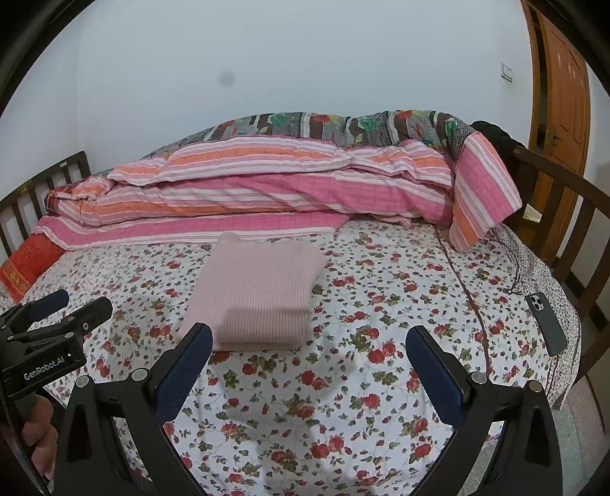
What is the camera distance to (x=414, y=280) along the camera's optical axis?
414 millimetres

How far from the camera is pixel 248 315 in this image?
0.292 meters

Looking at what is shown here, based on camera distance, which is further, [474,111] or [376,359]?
[474,111]

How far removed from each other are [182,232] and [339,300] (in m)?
0.460

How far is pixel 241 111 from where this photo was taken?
0.654m

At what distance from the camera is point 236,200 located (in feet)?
1.905

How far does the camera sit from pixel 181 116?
2.186 feet

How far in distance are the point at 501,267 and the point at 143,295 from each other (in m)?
0.792

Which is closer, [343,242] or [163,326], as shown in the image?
[163,326]

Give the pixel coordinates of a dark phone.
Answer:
(545, 321)

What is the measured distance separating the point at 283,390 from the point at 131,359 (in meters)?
0.250

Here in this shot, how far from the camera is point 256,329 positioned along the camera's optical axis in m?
0.278

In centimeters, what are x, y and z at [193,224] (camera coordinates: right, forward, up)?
(-32.3, 59.5, 10.0)

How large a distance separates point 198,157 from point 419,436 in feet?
2.483

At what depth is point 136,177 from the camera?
0.551 metres

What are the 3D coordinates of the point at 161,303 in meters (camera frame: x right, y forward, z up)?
(-0.272, 0.366, -0.079)

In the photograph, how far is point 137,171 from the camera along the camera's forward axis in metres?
0.561

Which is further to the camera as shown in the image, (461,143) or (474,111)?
(474,111)
